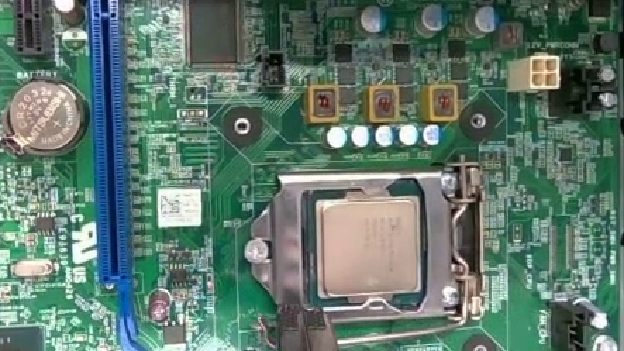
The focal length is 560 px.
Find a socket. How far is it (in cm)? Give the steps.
Location: (452, 231)
Opposite edges: (247, 243), (482, 243)
Span in the image = 482 - 247 = 235 px
True span ≈ 7.5 cm
Distance from the camera = focal length · true span / span in the image = 560 · 7.5 / 235 = 17.9 cm
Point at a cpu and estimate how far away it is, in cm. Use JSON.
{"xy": [365, 245], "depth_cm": 16.9}
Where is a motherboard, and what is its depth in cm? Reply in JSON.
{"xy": [254, 89], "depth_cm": 17.0}
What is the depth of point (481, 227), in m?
0.176
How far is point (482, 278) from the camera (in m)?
0.176
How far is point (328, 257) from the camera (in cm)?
16.9
